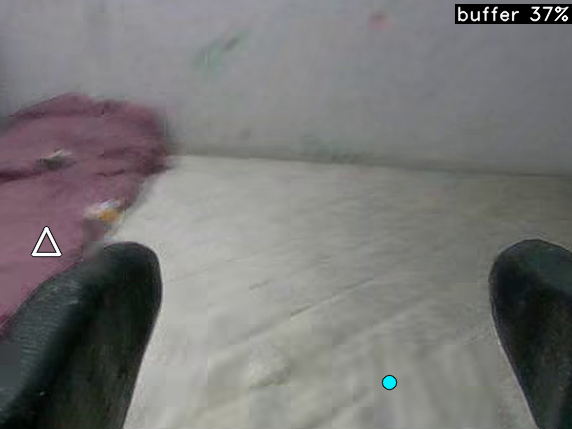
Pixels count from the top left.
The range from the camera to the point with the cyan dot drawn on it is 68 centimetres.
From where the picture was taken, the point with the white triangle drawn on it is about 93 centimetres away.
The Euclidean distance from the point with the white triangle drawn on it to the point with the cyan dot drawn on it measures 63 centimetres.
